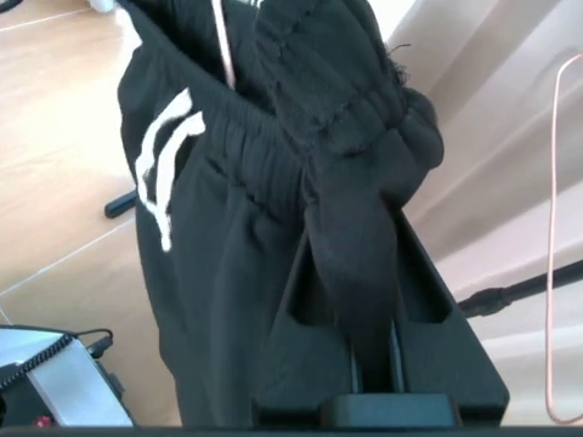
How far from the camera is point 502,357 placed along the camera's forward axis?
0.894 metres

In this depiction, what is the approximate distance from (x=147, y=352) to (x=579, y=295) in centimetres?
102.3

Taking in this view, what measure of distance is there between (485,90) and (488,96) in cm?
1.3

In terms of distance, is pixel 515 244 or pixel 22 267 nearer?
pixel 515 244

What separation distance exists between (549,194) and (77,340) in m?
0.931

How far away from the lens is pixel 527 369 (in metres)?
0.849

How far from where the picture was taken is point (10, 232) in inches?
44.11

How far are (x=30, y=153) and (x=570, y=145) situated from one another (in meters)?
1.373

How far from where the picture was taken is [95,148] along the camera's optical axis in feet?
4.230

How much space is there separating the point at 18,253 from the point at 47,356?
426 mm

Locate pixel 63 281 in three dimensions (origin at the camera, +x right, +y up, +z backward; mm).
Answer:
(-613, -169, -1106)

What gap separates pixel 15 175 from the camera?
1188 millimetres

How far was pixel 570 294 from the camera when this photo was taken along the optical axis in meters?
0.665

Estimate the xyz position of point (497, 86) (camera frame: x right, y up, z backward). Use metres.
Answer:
(0.319, 0.205, -0.581)

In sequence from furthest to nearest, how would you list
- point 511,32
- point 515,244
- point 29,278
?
point 29,278 → point 515,244 → point 511,32

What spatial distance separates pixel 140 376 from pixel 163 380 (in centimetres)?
5.9

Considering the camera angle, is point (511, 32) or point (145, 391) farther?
point (145, 391)

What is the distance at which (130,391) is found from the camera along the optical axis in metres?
1.037

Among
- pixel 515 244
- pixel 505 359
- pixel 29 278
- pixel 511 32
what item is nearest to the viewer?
pixel 511 32

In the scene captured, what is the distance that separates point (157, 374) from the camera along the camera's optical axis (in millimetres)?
1071

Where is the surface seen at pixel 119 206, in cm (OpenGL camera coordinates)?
(-51.6, 3.5, -122.5)

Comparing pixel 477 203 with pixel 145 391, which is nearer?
pixel 477 203

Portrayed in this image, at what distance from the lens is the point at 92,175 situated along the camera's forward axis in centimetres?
125.0
